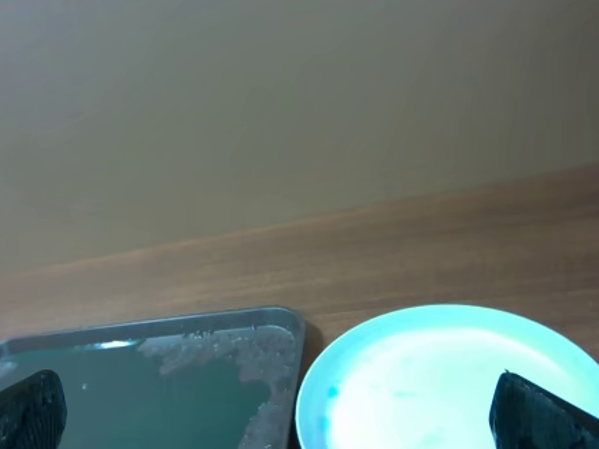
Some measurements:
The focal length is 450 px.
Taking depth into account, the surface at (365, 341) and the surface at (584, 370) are 14.3 cm apart.
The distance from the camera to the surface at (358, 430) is 29.4 cm.
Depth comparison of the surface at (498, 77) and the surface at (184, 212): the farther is the surface at (184, 212).
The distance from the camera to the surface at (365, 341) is 35.1 cm.
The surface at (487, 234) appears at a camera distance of 48.3 cm.
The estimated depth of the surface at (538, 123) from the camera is 55.0 cm.
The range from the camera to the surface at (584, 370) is 28.1 cm.
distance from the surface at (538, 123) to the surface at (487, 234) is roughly 17.2 cm
